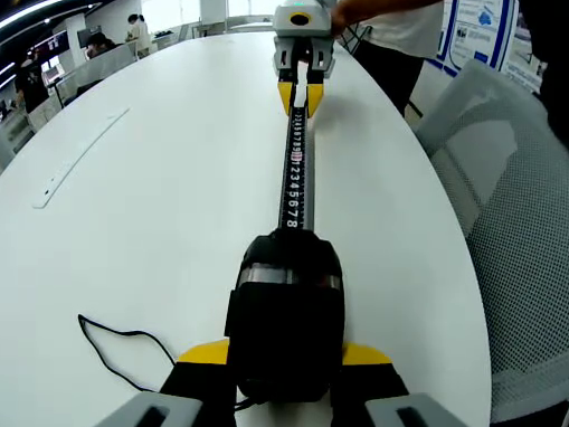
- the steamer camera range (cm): steamer not found
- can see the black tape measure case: yes
